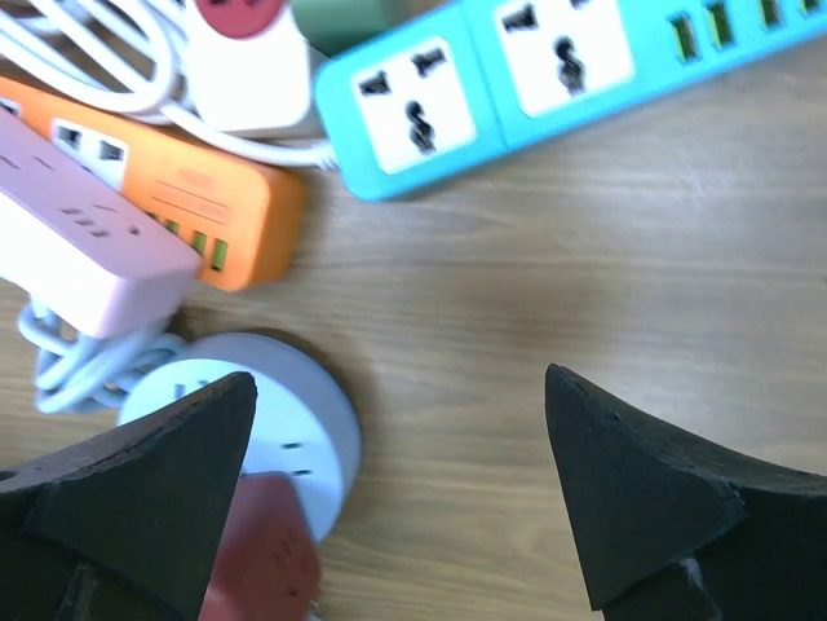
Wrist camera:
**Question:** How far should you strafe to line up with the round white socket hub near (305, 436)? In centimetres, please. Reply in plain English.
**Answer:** Measured sideways from the fingers, the position of the round white socket hub near (305, 436) is 3.8 centimetres to the left.

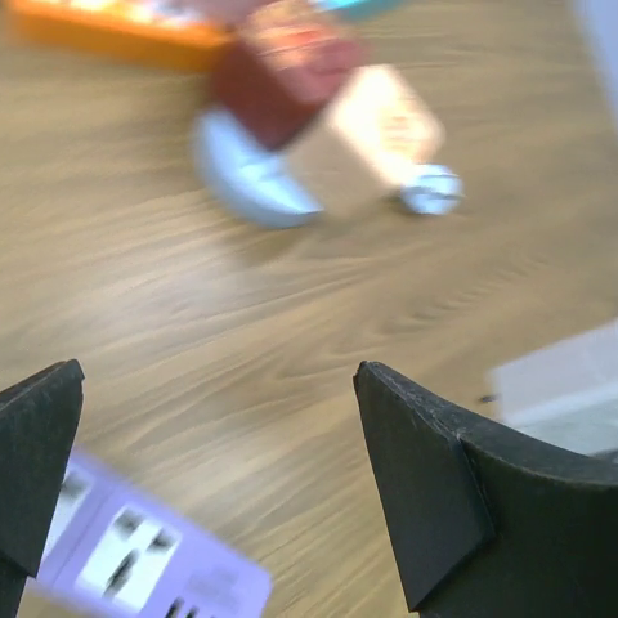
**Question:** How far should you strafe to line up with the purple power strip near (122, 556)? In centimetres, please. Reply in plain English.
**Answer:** Measured sideways from the fingers, the position of the purple power strip near (122, 556) is 4.3 centimetres to the left.

